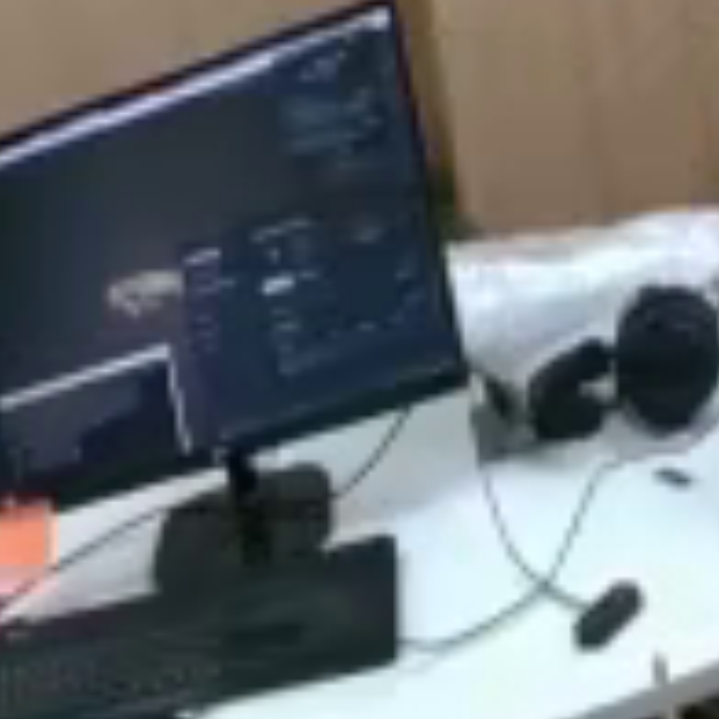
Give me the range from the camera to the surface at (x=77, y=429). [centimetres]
around 111.5 cm
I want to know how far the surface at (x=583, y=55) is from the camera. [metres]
around 2.707 m
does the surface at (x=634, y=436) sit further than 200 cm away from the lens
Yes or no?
no
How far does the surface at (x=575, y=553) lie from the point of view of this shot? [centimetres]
around 98.1 cm
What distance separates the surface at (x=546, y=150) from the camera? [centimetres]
around 274.4 cm
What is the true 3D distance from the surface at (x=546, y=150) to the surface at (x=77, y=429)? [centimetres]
around 188.4 cm
